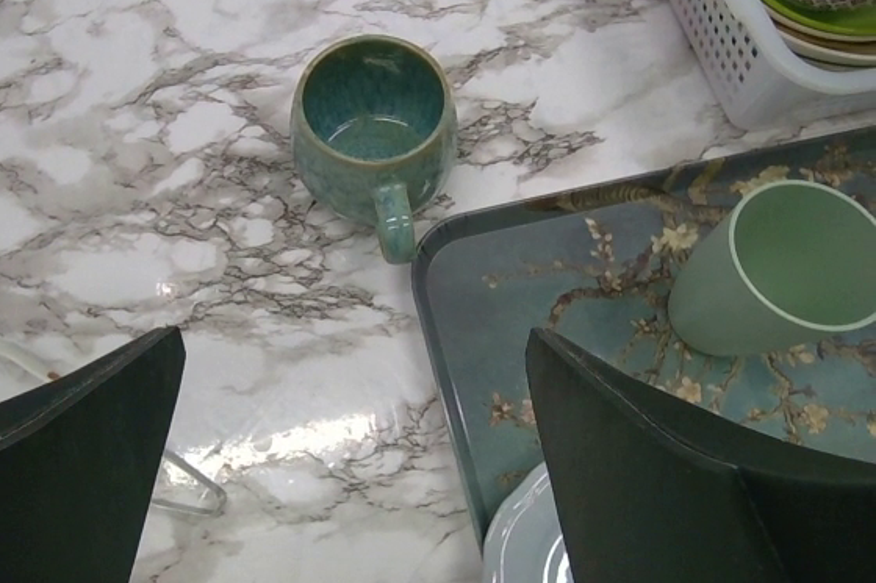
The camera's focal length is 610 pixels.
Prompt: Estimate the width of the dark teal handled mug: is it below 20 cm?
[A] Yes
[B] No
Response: A

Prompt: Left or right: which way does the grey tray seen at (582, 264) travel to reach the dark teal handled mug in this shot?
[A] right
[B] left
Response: B

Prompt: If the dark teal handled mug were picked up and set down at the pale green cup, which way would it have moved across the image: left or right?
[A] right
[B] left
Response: A

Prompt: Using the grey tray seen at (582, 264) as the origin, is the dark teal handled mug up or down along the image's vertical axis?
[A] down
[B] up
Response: B

